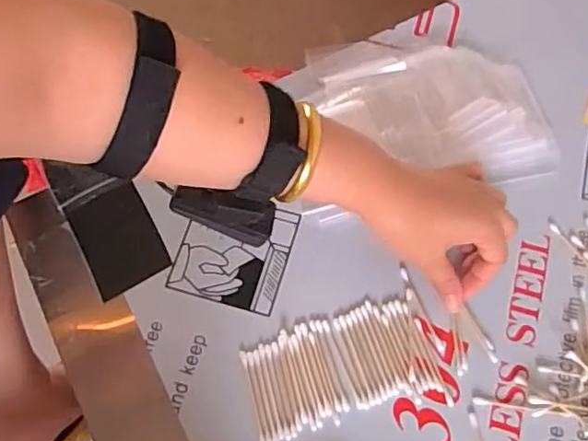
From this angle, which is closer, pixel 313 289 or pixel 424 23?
pixel 313 289

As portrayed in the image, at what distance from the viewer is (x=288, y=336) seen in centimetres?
44.3

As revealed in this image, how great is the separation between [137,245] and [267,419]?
7.12 inches

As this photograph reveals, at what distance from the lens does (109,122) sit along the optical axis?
295 mm

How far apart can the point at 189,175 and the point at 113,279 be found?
17.6cm

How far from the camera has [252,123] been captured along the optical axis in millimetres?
328

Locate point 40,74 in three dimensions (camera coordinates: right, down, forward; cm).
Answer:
(-11.4, -6.5, 26.3)

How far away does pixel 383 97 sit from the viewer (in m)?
0.512

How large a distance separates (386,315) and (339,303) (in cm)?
3.8

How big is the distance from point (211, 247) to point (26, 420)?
264mm

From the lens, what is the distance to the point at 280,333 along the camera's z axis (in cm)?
44.4

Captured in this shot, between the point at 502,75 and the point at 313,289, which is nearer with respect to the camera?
the point at 313,289

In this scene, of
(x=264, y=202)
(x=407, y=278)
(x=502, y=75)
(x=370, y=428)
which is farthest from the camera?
(x=502, y=75)

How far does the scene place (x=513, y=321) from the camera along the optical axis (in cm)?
44.5

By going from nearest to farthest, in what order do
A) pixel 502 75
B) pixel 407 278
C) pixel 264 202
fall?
pixel 264 202
pixel 407 278
pixel 502 75

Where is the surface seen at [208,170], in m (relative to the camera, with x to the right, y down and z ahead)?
(-0.049, -0.028, 0.336)

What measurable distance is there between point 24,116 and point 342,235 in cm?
27.1

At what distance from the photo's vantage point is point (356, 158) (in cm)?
37.6

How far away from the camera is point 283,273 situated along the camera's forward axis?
18.39 inches

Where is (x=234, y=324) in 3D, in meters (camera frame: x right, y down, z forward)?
(-0.047, 0.083, 0.451)

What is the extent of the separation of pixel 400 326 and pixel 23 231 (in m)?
0.328

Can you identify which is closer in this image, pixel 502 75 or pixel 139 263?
pixel 139 263

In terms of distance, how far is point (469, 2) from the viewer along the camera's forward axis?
0.579 m
